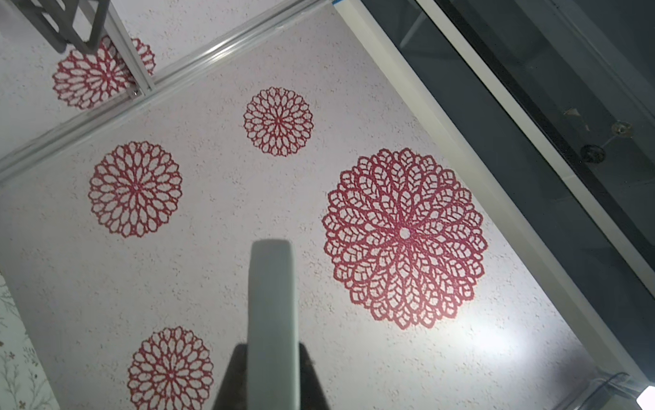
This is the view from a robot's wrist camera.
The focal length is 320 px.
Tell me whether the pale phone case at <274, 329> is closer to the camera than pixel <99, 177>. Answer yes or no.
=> Yes.
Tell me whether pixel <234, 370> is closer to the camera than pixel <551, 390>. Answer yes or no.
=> Yes.
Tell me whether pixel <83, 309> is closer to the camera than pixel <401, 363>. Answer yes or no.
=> Yes.
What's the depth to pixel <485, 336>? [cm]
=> Close to 79.7 cm.
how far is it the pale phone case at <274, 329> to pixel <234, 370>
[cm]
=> Approximately 1.8 cm.
